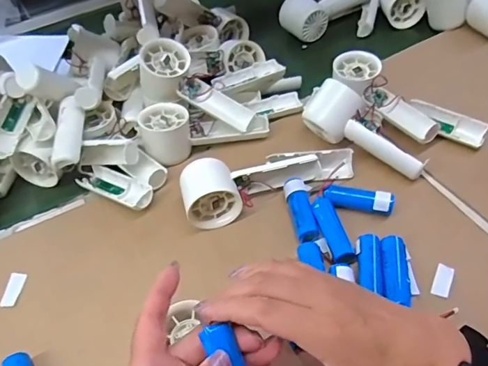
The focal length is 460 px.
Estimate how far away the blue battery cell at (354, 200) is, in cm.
49.0
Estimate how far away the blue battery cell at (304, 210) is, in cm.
48.9
